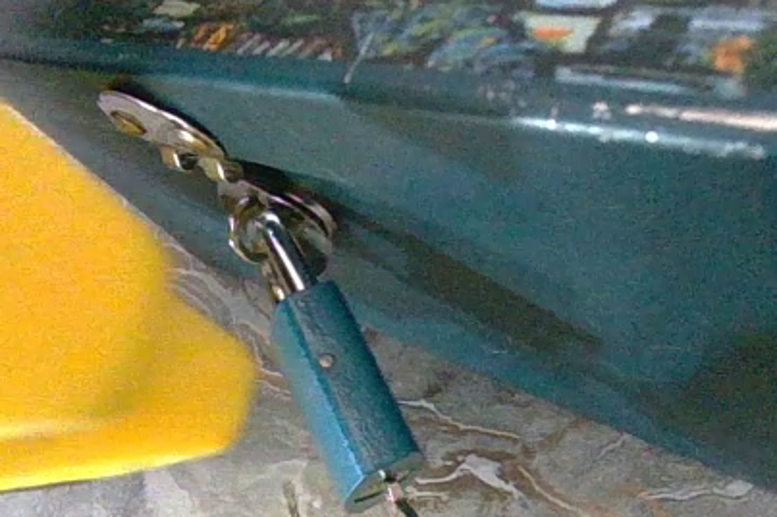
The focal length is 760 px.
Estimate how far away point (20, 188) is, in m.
0.05
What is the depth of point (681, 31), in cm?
4.5
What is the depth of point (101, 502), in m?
0.16
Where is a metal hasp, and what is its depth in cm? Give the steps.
Location: (280, 228)
Edge pixels: (193, 126), (406, 475)
Size in the image = sqrt((406 - 193)^2 + (475 - 126)^2) = 409 px
Physical size: about 4.5 cm
Depth = focal length * physical size / size in the image = 760 * 4.5 / 409 = 8.4 cm
